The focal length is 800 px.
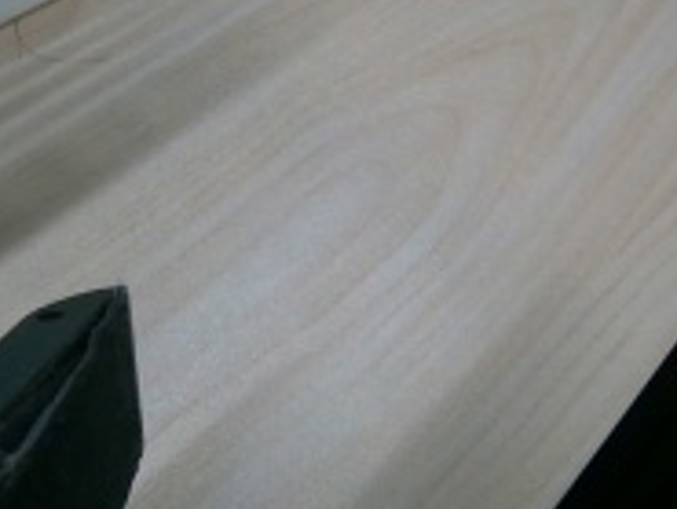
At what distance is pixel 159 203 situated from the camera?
145 mm

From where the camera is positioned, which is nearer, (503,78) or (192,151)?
(192,151)

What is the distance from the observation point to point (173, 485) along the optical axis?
4.70 inches

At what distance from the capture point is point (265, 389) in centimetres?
12.9

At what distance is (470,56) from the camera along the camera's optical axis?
0.580ft

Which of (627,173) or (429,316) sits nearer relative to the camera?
(429,316)

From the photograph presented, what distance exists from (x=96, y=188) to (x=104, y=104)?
0.066 ft

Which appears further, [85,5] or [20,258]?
[85,5]

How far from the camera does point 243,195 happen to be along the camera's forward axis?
0.488 feet

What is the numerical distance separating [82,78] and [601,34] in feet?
0.386

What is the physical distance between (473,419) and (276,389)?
0.033 metres

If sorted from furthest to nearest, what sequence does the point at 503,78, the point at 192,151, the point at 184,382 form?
the point at 503,78 > the point at 192,151 > the point at 184,382

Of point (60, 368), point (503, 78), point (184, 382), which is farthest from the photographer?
point (503, 78)

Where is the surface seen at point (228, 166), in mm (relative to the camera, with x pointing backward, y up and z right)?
(-152, 16, -20)

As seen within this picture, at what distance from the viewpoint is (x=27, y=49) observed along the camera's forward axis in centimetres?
16.0

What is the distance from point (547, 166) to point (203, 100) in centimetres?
7.1

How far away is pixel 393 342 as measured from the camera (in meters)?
0.137

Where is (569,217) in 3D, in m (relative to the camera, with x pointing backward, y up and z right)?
(-0.157, 0.007, 0.046)

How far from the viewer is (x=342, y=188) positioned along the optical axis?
0.501ft

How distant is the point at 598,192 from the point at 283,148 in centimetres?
6.5

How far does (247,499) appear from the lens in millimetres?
120

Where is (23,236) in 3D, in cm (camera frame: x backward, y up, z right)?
(-13.8, 0.3, -5.3)
